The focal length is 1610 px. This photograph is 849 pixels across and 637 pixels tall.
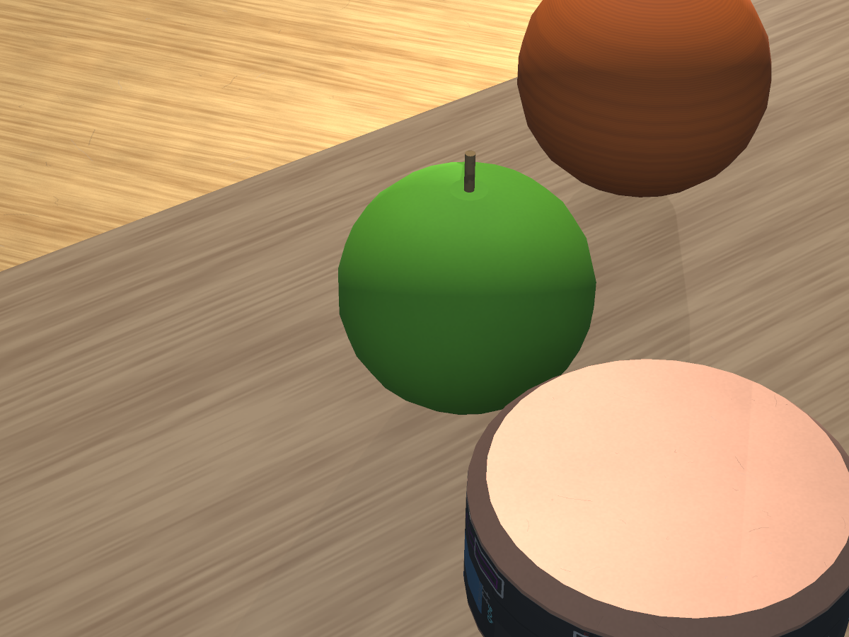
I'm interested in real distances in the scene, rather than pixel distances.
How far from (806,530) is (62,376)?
195 millimetres

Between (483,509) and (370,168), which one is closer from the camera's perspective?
(483,509)

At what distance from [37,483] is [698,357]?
172 millimetres

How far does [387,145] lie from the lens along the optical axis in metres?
0.502

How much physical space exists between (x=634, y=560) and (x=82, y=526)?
0.133m

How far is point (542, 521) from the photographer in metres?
0.328

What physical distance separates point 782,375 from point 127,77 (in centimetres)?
86.5

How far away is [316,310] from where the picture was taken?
0.438 m

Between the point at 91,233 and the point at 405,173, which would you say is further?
the point at 91,233

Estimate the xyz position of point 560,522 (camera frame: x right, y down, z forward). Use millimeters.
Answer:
(28, 42, 328)

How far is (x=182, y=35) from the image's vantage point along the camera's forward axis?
1.250 m

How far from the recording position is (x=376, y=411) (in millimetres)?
406

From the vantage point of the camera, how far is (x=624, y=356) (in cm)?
42.4

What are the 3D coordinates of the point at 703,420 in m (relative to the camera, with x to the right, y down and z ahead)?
(0.061, 0.022, 0.352)

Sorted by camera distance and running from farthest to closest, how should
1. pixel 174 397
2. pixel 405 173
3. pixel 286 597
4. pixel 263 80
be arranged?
1. pixel 263 80
2. pixel 405 173
3. pixel 174 397
4. pixel 286 597

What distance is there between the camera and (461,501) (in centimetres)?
38.1

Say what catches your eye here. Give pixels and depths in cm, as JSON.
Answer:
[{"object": "can", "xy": [656, 509], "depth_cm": 33.1}]

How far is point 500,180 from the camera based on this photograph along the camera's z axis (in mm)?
384
